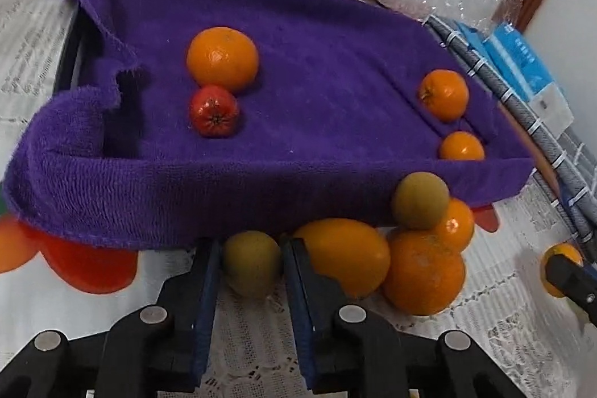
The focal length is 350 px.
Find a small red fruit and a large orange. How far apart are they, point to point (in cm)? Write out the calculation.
Small red fruit: at (214, 107), depth ≈ 15.9 cm
Large orange: at (223, 58), depth ≈ 17.9 cm
Offset across the image ≈ 2.9 cm
Depth offset = 17.9 − 15.9 = 2.0 cm
Straight-line distance = √(offset across the image² + depth offset²) = √(2.9² + 2.0²) = 3.5 cm
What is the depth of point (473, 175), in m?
0.176
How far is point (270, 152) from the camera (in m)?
0.176
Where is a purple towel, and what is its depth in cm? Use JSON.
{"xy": [112, 166], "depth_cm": 10.4}
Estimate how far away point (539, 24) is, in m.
0.500
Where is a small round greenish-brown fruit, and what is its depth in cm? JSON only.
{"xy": [422, 194], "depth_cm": 13.9}
